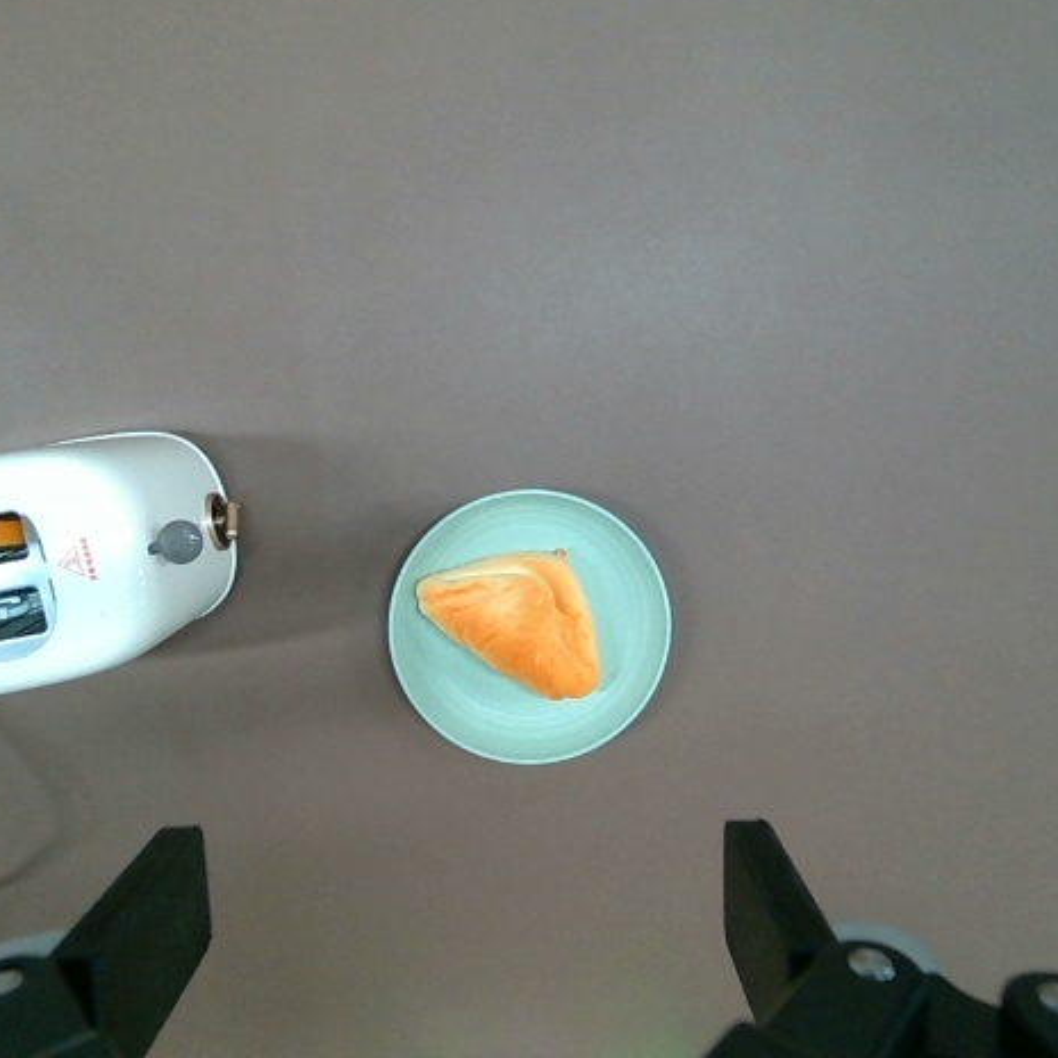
Prompt: Does the triangular pastry measure under 20 cm across? Yes or no?
Response: Yes

Prompt: Would moving the cream-white toaster left or right bring it to the horizontal centre of the image?
Response: Right

Prompt: If the robot picked up the cream-white toaster, which horizontal direction would it need to carry it to reach the green plate near column 640, row 649?
Response: Right

